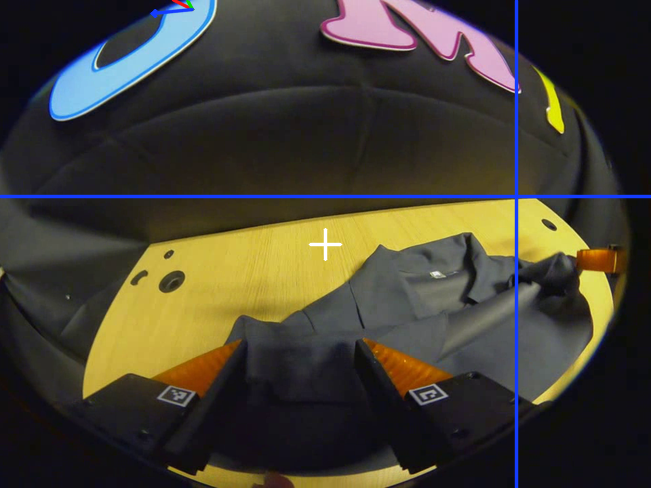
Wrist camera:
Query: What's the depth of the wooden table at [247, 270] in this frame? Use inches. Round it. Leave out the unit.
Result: 12
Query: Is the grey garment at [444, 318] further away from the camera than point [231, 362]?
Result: Yes
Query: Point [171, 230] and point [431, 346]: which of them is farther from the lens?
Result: point [171, 230]
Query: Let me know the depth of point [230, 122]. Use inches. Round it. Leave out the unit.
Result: 8
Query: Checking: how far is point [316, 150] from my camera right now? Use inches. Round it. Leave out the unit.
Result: 10
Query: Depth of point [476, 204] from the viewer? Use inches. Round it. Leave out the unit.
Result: 16
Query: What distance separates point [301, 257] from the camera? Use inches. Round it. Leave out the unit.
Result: 13
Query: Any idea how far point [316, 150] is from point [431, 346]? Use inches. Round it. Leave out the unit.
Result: 12
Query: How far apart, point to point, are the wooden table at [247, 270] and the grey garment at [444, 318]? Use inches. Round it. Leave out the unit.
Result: 11
